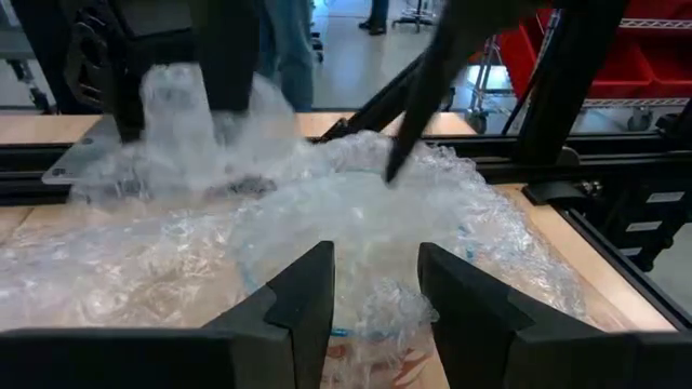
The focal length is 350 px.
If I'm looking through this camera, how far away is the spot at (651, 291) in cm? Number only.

25.2

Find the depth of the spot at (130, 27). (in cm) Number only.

22.5

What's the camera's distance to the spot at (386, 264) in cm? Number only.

11.6

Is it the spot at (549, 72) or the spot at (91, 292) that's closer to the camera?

spot at (91, 292)

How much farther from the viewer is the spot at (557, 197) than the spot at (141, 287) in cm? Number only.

10.7

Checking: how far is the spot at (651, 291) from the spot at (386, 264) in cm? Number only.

25.3

